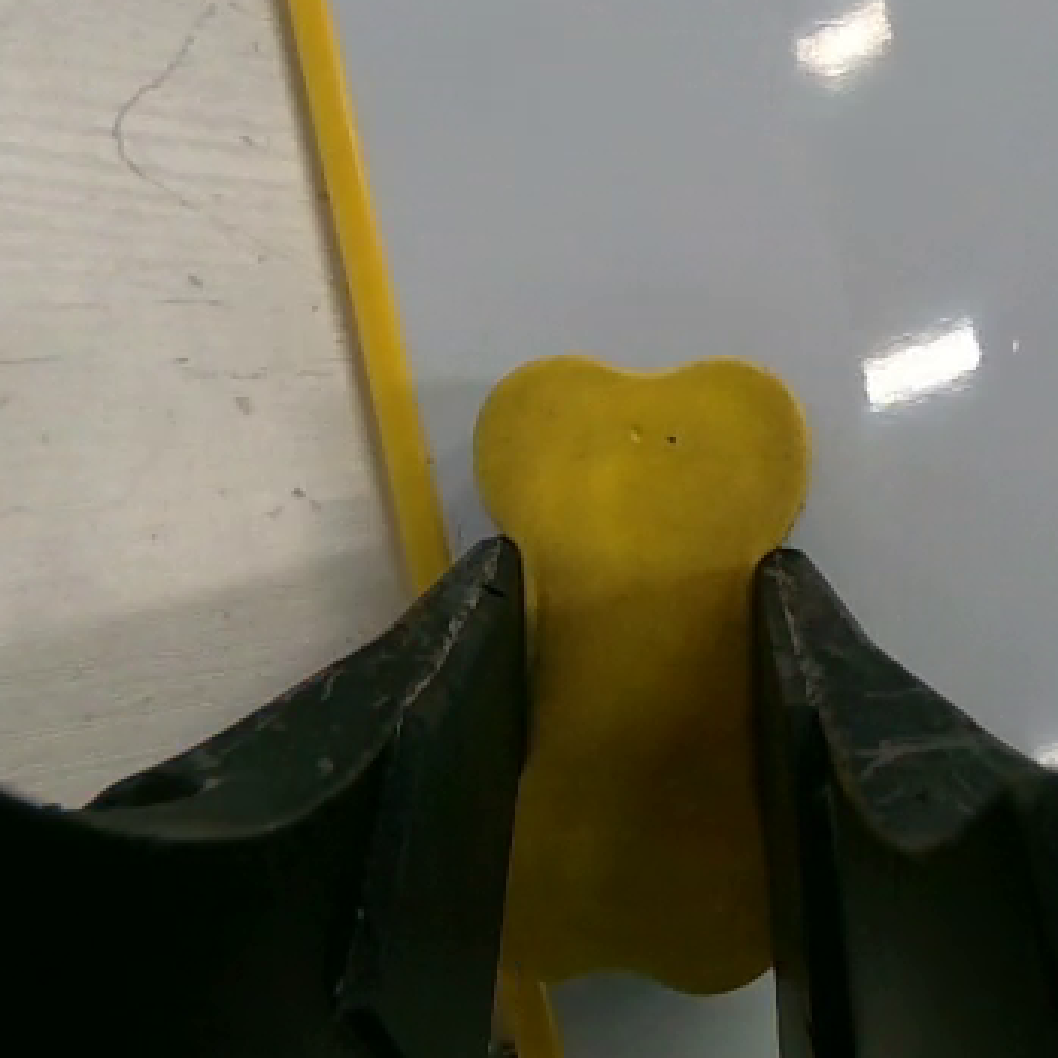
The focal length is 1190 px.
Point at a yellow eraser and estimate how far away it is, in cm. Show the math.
Position in the image: (644, 489)
Edges: (642, 374), (642, 974)
Span in pixels = 974 - 374 = 600 px
True span ≈ 6.7 cm
Depth = focal length · true span / span in pixels = 1190 · 6.7 / 600 = 13.3 cm
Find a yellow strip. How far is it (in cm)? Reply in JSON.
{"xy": [377, 344], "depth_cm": 16.9}
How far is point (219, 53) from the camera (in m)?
0.168
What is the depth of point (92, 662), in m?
0.137
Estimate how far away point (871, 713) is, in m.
0.091
